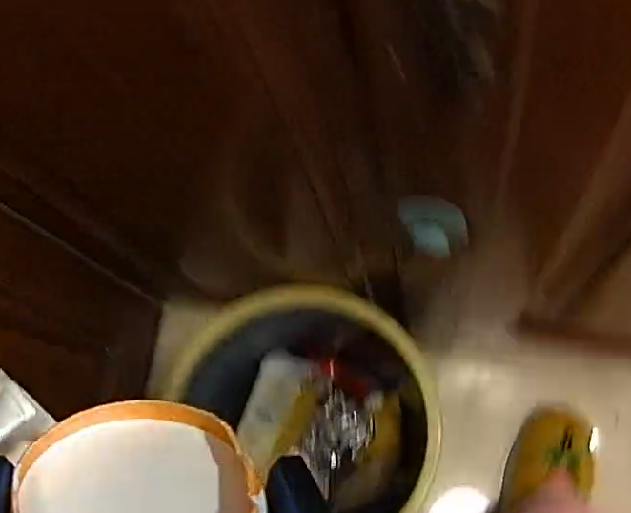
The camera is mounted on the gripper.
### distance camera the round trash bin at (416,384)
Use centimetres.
Approximately 45.4 cm.

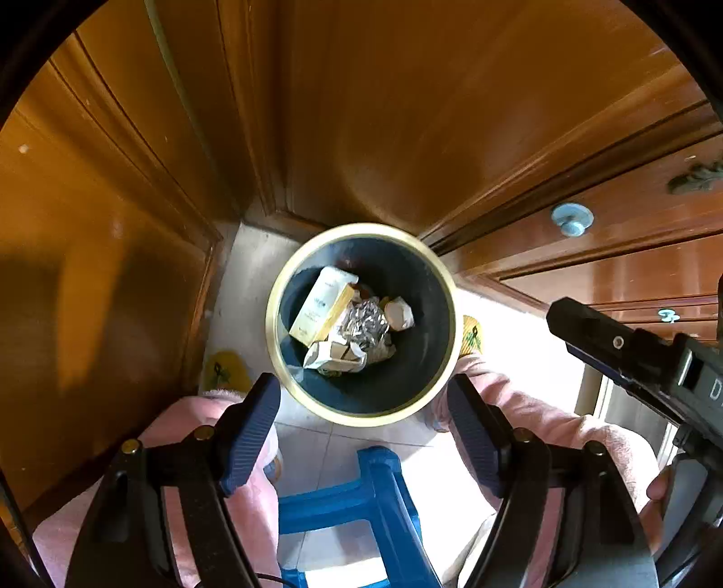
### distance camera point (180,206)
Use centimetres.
Approximately 23.2 cm.

